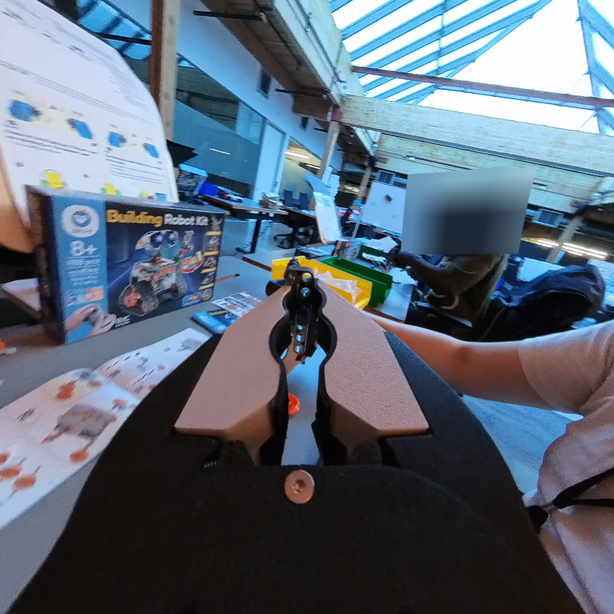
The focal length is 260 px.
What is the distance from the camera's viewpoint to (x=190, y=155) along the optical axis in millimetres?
1970

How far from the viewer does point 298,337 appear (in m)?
0.147

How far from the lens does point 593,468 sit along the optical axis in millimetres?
323

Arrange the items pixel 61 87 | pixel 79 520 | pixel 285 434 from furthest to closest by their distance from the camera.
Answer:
pixel 61 87 > pixel 285 434 > pixel 79 520

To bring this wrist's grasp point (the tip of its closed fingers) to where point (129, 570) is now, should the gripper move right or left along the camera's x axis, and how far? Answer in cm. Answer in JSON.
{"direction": "left", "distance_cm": 2.7}

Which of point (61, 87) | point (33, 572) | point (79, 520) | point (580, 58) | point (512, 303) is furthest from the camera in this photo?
point (580, 58)

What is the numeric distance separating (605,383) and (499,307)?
1.013 m

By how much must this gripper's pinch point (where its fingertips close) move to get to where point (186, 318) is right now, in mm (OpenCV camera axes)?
(-264, 39, 412)

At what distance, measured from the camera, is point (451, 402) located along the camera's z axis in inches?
2.76

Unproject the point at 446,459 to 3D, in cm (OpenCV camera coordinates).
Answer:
(3.1, 3.4, 5.8)

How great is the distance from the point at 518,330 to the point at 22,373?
152.8 centimetres

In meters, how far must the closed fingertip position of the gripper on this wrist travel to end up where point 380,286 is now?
0.858

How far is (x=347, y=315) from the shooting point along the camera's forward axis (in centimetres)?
10.4

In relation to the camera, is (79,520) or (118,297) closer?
(79,520)

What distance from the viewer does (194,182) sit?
2373mm

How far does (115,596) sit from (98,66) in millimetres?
744

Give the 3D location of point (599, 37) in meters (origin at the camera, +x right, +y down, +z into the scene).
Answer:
(4.930, -4.552, 4.347)

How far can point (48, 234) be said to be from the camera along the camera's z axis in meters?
0.336

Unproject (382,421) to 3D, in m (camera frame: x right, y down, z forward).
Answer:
(0.019, 0.029, 0.066)

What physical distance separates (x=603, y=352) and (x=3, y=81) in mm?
892

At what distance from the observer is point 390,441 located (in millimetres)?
62

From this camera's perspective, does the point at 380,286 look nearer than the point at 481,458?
No

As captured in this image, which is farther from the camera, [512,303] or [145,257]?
[512,303]

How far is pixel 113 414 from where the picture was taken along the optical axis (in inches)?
12.10

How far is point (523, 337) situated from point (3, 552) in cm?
154.0

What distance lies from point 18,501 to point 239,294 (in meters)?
0.570

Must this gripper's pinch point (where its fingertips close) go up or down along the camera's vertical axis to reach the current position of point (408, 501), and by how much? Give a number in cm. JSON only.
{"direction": "down", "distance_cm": 5.0}
